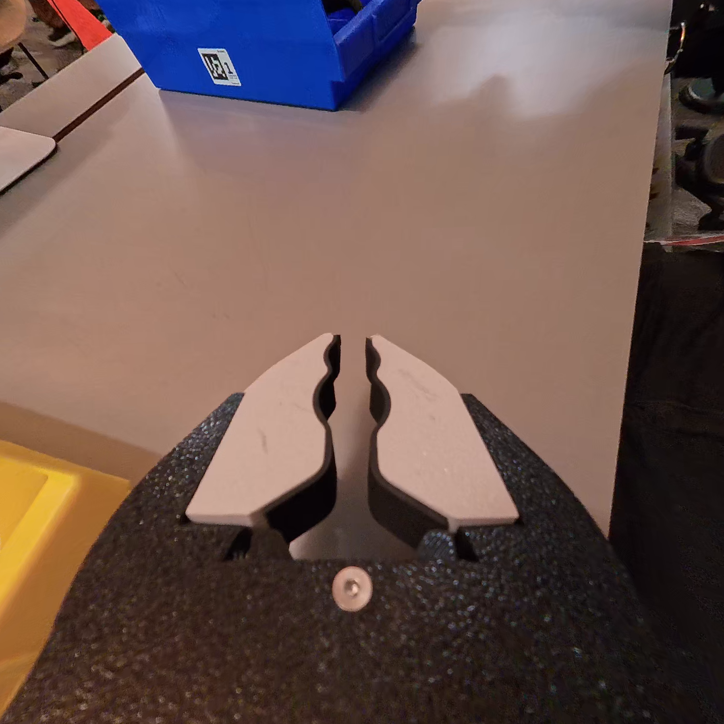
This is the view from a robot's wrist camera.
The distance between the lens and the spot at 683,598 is 15.9 centimeters.
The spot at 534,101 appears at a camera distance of 28.0 centimeters.
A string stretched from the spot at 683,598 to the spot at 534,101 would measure 35.5 centimeters.
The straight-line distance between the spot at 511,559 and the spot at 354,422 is 11.7 centimeters.
